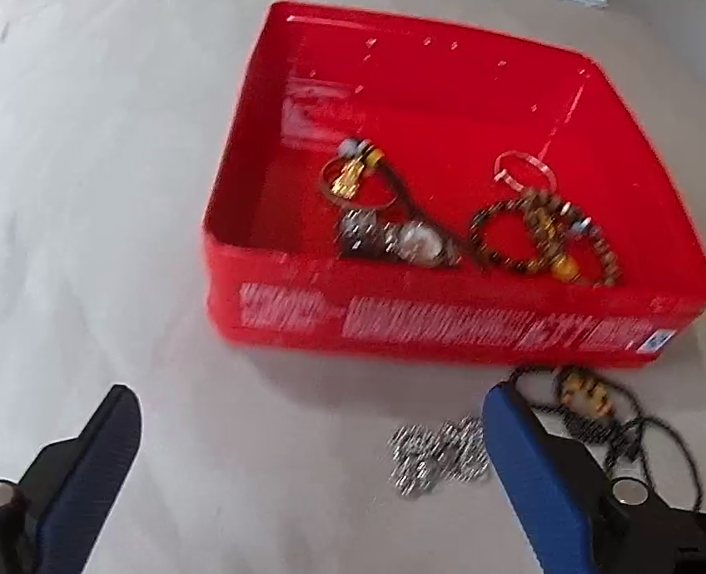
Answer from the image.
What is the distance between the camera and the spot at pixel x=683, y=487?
0.216 meters
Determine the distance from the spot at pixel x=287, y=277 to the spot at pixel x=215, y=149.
0.154 meters
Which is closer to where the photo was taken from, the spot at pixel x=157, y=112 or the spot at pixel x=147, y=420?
The spot at pixel x=147, y=420
